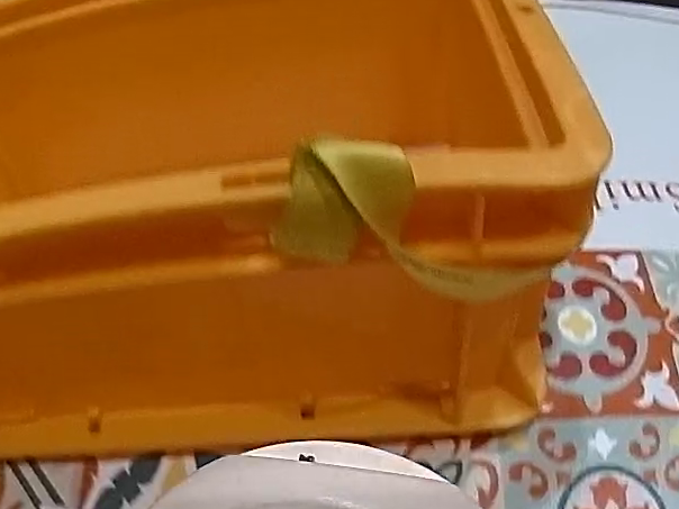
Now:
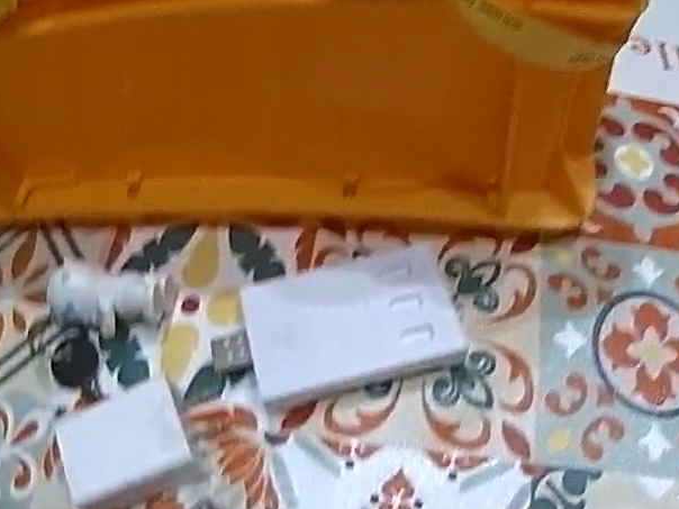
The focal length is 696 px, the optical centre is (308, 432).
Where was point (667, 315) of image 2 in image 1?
[624, 484]
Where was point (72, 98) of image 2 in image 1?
[25, 352]
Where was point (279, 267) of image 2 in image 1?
hidden
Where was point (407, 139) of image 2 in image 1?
[360, 362]
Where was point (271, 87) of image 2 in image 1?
[223, 333]
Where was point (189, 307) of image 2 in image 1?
out of view
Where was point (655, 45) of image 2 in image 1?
hidden
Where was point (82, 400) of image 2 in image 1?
out of view
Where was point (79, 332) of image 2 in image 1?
out of view
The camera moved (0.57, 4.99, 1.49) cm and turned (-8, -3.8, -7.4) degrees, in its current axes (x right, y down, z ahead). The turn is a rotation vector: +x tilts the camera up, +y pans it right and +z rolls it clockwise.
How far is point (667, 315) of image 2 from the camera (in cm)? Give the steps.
Same point in image 1: (624, 484)
Lens distortion: too large to triangulate
Estimated depth ≈ 24.8 cm
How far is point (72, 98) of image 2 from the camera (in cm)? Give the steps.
Same point in image 1: (25, 352)
Lens distortion: too large to triangulate
Estimated depth ≈ 23.3 cm
